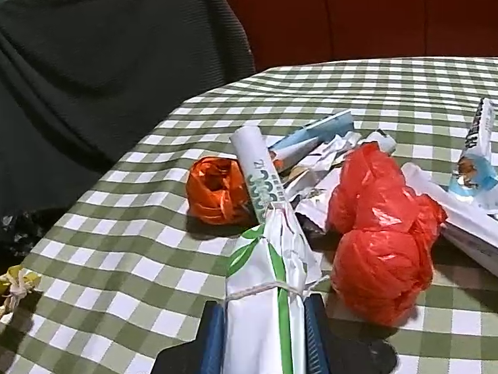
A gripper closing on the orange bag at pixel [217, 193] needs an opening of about 3 centimeters.
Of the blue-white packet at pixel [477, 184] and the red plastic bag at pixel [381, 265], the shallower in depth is the red plastic bag.
